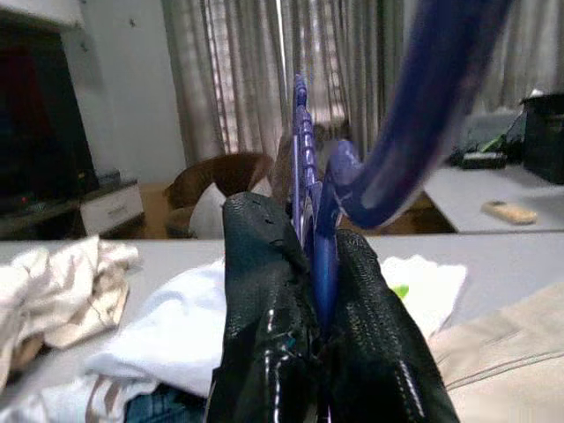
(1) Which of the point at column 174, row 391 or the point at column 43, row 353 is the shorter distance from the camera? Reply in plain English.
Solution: In this photo, of the point at column 174, row 391 and the point at column 43, row 353, the one closer to the camera is the point at column 174, row 391.
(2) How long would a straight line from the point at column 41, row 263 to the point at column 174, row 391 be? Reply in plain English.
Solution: Between the point at column 41, row 263 and the point at column 174, row 391, the distance is 42.7 cm.
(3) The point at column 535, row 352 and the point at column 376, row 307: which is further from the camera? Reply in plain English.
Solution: Comparing the point at column 535, row 352 with the point at column 376, row 307, the object at greater depth is the point at column 535, row 352.
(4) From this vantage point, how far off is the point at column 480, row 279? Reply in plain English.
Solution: The estimated depth of the point at column 480, row 279 from the camera is 54.4 cm.
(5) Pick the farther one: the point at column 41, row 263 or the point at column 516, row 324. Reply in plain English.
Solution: Between the point at column 516, row 324 and the point at column 41, row 263, the one that lies farther from the camera is the point at column 41, row 263.
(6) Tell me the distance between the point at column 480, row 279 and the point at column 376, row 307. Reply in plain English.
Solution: Taking depth into account, the point at column 480, row 279 and the point at column 376, row 307 are 57.1 cm apart.
